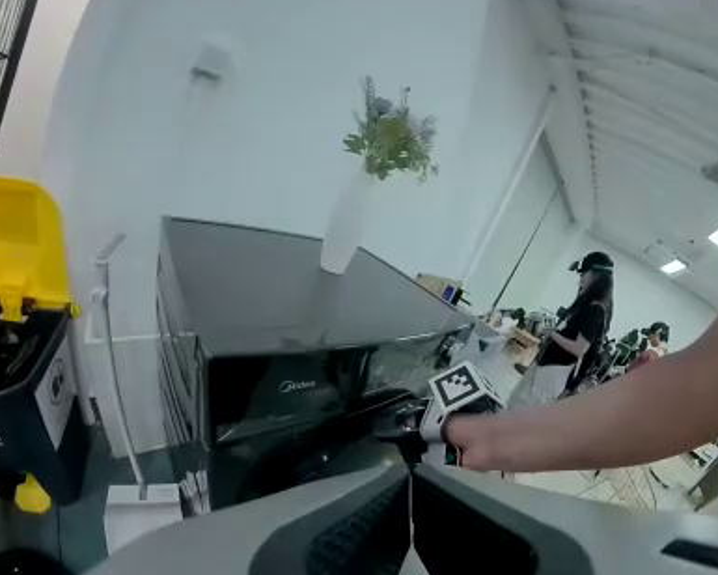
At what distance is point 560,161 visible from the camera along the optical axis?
98.70 inches

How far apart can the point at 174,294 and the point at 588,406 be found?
1.738 ft

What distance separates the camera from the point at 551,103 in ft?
5.595

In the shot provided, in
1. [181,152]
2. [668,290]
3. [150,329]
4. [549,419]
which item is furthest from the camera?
[668,290]

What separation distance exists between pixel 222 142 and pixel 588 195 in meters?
4.219

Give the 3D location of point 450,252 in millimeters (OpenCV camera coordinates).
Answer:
(621, -250, 1885)

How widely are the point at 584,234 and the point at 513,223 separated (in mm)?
2370

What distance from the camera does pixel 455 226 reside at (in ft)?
5.856

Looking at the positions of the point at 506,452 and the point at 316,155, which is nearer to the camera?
the point at 506,452

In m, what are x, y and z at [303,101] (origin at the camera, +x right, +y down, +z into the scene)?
(-0.196, -0.608, 0.872)

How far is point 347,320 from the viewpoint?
420mm

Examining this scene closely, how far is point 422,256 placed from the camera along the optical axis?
1.691m

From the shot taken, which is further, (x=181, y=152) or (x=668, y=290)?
(x=668, y=290)

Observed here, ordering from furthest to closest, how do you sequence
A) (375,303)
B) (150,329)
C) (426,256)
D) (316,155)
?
(426,256)
(316,155)
(150,329)
(375,303)

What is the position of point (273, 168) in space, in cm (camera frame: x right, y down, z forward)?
(-28.8, -39.4, 92.8)

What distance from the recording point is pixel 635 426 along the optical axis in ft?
0.551

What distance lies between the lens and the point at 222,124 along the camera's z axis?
2.527ft

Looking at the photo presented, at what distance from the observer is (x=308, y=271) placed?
0.565m

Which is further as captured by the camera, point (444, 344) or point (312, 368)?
point (444, 344)

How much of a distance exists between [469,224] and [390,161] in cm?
150.9

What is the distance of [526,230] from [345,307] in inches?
127.22

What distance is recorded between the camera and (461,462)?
0.948 feet

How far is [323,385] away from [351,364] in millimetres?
46
